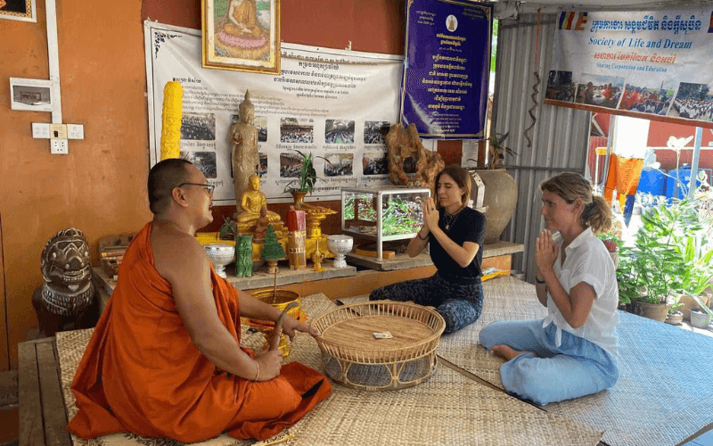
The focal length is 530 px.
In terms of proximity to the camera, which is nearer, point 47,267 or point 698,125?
point 47,267

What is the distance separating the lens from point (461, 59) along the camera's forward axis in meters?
6.02

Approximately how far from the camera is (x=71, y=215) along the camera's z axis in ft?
12.9

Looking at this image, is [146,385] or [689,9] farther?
[689,9]

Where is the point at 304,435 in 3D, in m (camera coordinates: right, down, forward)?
(-0.22, 0.89, 2.22)

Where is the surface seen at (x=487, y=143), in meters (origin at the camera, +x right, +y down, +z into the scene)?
(1.60, -0.97, 6.45)

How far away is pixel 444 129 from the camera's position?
6004mm

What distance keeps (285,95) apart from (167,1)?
1226 mm

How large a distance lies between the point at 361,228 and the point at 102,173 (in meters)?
2.26

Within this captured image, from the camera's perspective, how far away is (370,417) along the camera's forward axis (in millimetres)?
2387

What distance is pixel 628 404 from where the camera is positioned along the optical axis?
2.77 meters

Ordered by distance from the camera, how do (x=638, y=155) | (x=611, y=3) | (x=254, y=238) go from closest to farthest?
(x=254, y=238) < (x=611, y=3) < (x=638, y=155)

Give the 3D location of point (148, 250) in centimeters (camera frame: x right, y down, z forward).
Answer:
(-77, 10, 197)

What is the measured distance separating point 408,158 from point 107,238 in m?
2.96

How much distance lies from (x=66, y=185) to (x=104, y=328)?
6.98 ft

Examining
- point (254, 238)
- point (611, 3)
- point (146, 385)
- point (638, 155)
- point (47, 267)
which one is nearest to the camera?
point (146, 385)

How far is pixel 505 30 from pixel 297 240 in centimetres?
382

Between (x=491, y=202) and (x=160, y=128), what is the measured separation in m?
3.28

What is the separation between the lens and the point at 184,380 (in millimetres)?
2023

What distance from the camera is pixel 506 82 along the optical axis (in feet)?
20.6

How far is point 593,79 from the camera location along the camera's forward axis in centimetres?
546

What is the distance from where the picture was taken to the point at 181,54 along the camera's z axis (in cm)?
421

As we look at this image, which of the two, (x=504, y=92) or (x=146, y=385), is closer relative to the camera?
(x=146, y=385)
